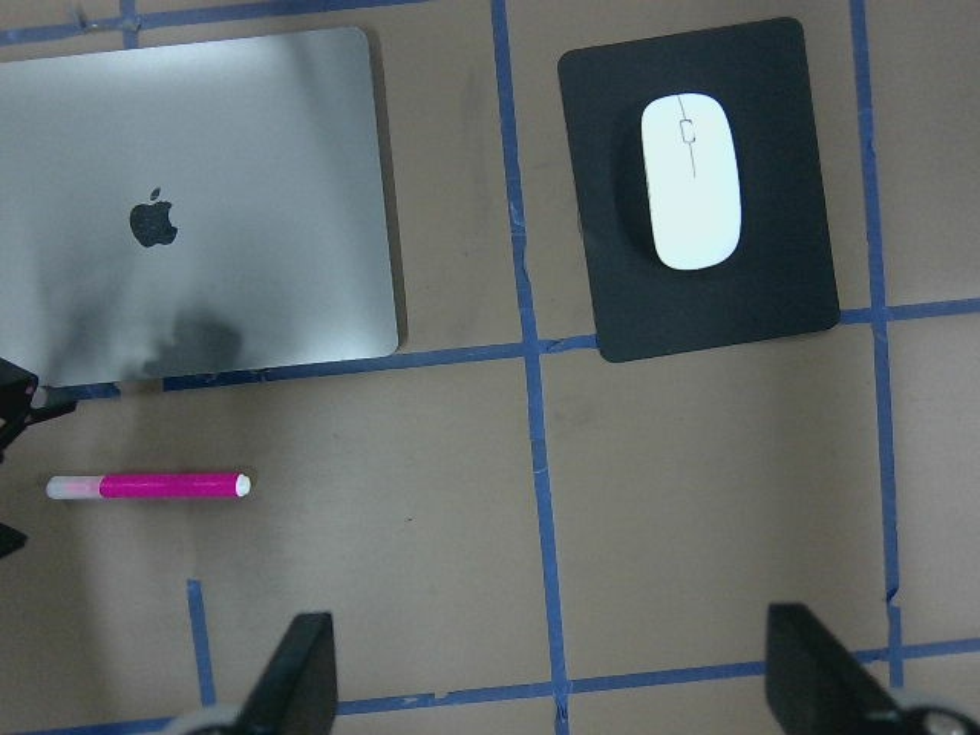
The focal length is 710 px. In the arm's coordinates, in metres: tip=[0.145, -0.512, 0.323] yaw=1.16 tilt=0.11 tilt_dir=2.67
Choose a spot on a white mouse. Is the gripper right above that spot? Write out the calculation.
White mouse: at (689, 146)
Spot straight below the gripper: (509, 449)
Offset right in the image: about 0.117 m
Offset up in the image: about 0.195 m
Image right, in the arm's axes = (cos(yaw), sin(yaw)) = (cos(1.16), sin(1.16)) = (0.399, 0.917)
Image up, in the arm's axes = (-sin(yaw), cos(yaw)) = (-0.917, 0.399)
Move = offset right * image right + offset up * image up = 0.117 * (0.399, 0.917) + 0.195 * (-0.917, 0.399) = (-0.132, 0.185) m
New position = tip + move = (0.145, -0.512) + (-0.132, 0.185) = (0.013, -0.327) m
Length of the move = sqrt((-0.132)^2 + 0.185^2) = 0.227 m
Lined up (within 0.02 m)? 0.227 >= 0.02, so no
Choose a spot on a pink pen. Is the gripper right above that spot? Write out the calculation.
Pink pen: at (225, 483)
Spot straight below the gripper: (509, 449)
Offset right in the image: about -0.188 m
Offset up in the image: about -0.016 m
Image right, in the arm's axes = (cos(yaw), sin(yaw)) = (cos(1.16), sin(1.16)) = (0.399, 0.917)
Image up, in the arm's axes = (-sin(yaw), cos(yaw)) = (-0.917, 0.399)
Move = offset right * image right + offset up * image up = -0.188 * (0.399, 0.917) + (-0.016) * (-0.917, 0.399) = (-0.060, -0.179) m
New position = tip + move = (0.145, -0.512) + (-0.060, -0.179) = (0.085, -0.691) m
Length of the move = sqrt((-0.060)^2 + (-0.179)^2) = 0.189 m
Lined up (within 0.02 m)? 0.189 >= 0.02, so no
